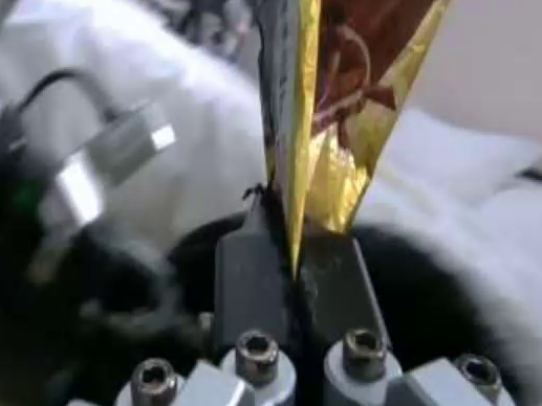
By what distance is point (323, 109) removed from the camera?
142mm

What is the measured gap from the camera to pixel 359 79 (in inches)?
5.75

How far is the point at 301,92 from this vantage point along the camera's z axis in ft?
0.414

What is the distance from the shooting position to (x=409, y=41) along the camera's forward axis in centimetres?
14.6

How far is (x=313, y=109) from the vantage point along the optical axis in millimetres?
138
